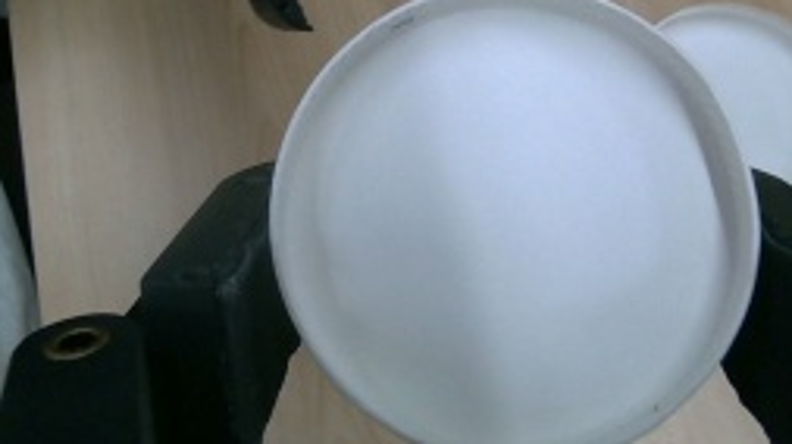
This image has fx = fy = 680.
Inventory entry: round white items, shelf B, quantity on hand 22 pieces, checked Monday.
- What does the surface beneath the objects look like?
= It is a light brown surface with a wood-grain look.
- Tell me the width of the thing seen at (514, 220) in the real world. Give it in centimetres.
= 5.3
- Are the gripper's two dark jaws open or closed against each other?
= The gripper is open, with its jaws apart on either side of a round white object.
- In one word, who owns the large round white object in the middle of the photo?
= Unknown
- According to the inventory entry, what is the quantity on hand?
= 22 pieces
